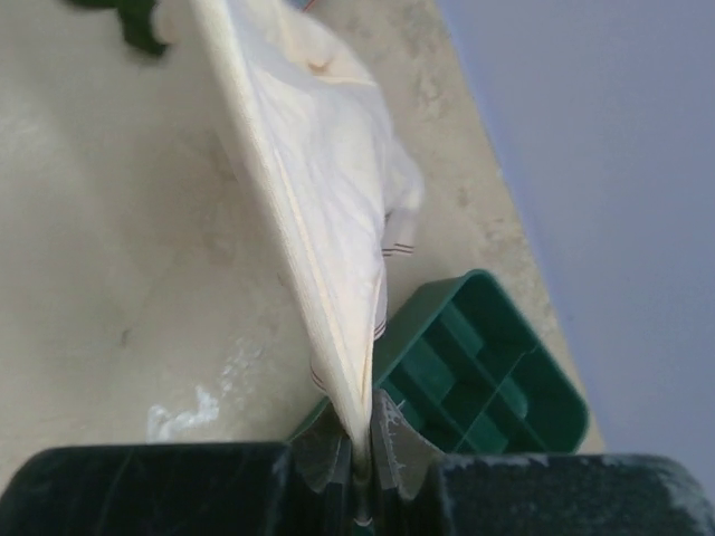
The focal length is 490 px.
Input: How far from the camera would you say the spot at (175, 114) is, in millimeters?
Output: Estimated at 419 millimeters.
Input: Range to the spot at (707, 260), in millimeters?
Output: Roughly 439 millimeters from the viewpoint.
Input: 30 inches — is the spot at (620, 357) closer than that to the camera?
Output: Yes.
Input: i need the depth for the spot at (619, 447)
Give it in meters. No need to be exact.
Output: Its depth is about 0.63 meters.
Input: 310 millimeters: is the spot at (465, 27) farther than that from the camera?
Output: Yes.
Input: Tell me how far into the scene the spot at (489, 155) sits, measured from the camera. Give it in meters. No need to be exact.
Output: It's roughly 0.58 meters from the lens.
